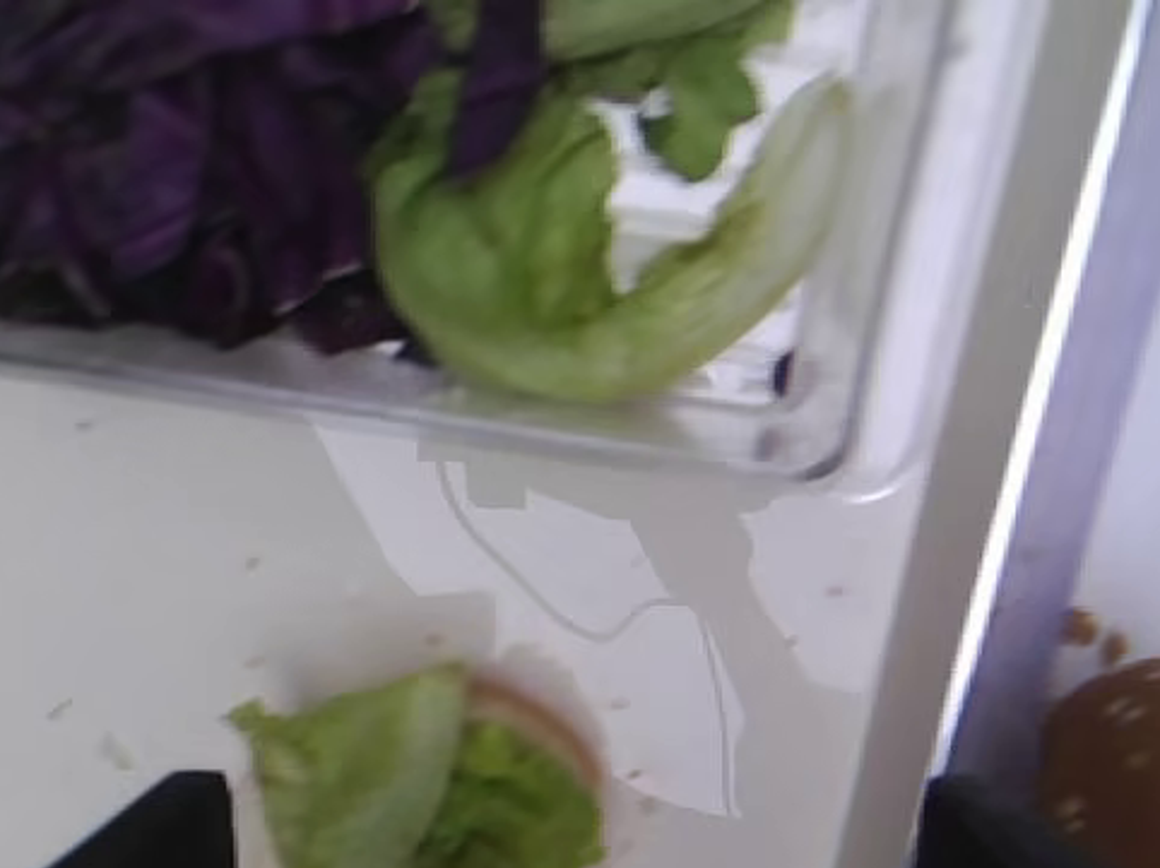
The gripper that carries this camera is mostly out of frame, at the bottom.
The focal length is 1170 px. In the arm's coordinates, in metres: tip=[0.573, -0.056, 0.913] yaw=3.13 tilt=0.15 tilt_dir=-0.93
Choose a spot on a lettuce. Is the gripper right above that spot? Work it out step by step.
Lettuce: pixel (494, 265)
Going straight down, the gripper lands at: (633, 533)
Error right in the image ≈ -0.028 m
Error up in the image ≈ 0.056 m
Image right, in the arm's axes = (cos(yaw), sin(yaw)) = (cos(3.13), sin(3.13)) = (-1.000, 0.012)
Image up, in the arm's axes = (-sin(yaw), cos(yaw)) = (-0.012, -1.000)
Move = error right · image right + error up · image up = -0.028 · (-1.000, 0.012) + 0.056 · (-0.012, -1.000) = (0.027, -0.056) m
New position = tip + move = (0.573, -0.056) + (0.027, -0.056) = (0.600, -0.112) m
Distance to move = √(0.027² + (-0.056)²) = 0.062 m
Lined up (within 0.02 m)? 0.062 ≥ 0.02, so no
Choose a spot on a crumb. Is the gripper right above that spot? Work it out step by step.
Crumb: pixel (1079, 631)
Going straight down, the gripper lands at: (633, 533)
Error right in the image ≈ 0.095 m
Error up in the image ≈ -0.020 m
Image right, in the arm's axes = (cos(yaw), sin(yaw)) = (cos(3.13), sin(3.13)) = (-1.000, 0.012)
Image up, in the arm's axes = (-sin(yaw), cos(yaw)) = (-0.012, -1.000)
Move = error right · image right + error up · image up = 0.095 · (-1.000, 0.012) + (-0.020) · (-0.012, -1.000) = (-0.095, 0.021) m
New position = tip + move = (0.573, -0.056) + (-0.095, 0.021) = (0.478, -0.035) m
Distance to move = √((-0.095)² + 0.021²) = 0.097 m
Lined up (within 0.02 m)? 0.097 ≥ 0.02, so no
